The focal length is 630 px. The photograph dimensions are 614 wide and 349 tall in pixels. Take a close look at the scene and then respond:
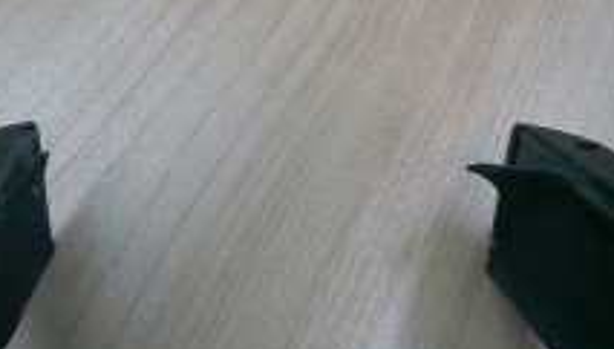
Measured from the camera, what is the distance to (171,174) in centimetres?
11.1

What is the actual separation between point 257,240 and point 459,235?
3.5 centimetres

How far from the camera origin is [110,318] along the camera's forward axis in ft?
0.327

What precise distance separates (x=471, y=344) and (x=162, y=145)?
0.207 ft

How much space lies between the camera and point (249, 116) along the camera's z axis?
117 millimetres

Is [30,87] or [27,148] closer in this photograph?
[27,148]

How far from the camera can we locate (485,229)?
114 millimetres

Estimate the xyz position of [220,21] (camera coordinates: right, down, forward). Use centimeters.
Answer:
(-1.8, -3.1, 12.5)

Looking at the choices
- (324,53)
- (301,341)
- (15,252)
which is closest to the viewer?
(15,252)

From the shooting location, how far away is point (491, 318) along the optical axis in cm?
10.9

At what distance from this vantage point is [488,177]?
100mm

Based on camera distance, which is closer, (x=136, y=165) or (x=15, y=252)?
(x=15, y=252)

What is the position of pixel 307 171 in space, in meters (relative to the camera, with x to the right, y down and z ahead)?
(0.000, -0.001, 0.114)

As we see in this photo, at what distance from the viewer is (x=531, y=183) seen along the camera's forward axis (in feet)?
0.296

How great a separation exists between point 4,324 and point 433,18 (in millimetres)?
98

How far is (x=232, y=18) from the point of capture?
12.5cm

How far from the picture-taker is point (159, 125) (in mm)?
114

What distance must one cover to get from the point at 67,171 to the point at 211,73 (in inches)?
1.30

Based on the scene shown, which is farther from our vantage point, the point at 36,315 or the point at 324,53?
the point at 324,53

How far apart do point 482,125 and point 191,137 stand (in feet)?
0.179

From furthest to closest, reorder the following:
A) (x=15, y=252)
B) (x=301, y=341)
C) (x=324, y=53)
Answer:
(x=324, y=53) → (x=301, y=341) → (x=15, y=252)

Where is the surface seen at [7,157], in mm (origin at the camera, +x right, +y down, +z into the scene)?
(-40, -2, 79)
